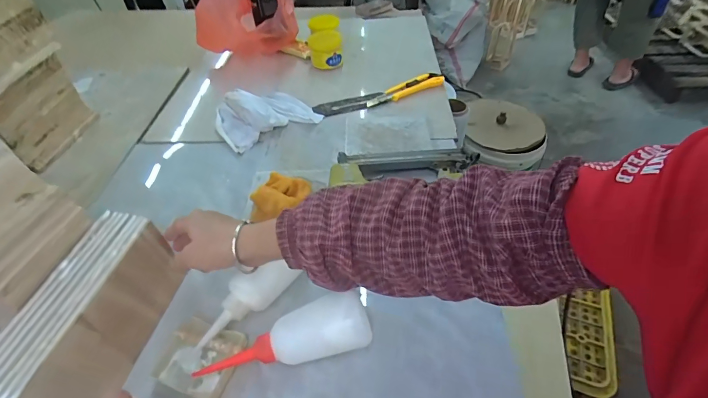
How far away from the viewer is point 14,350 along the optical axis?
308 millimetres

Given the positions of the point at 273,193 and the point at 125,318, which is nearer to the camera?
the point at 125,318

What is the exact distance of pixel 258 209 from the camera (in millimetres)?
501

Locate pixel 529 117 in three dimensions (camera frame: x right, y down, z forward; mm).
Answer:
(674, -315, 1388)

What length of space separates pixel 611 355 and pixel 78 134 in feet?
3.814

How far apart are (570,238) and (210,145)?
60.0 cm

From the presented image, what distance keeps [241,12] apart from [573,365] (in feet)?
3.443

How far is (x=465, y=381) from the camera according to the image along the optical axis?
370mm

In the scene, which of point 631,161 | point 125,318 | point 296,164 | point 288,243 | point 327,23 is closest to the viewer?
point 631,161

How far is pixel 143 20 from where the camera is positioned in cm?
143.1

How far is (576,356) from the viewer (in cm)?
76.9

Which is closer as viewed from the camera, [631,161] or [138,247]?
[631,161]

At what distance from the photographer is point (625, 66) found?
2.032 m

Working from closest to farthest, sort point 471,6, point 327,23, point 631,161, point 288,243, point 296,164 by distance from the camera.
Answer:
point 631,161 → point 288,243 → point 296,164 → point 327,23 → point 471,6

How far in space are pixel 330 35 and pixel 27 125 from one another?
0.595 metres

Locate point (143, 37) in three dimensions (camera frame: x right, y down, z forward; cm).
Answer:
(-89.7, -68.9, 152.3)

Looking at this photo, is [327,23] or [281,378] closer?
[281,378]

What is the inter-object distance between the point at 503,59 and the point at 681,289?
2489 mm

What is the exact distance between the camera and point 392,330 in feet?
1.370

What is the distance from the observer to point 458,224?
0.287 m

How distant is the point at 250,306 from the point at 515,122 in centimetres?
122.6

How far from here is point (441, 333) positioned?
410mm

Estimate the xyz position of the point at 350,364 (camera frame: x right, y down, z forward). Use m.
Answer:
(-0.003, 0.178, 0.391)
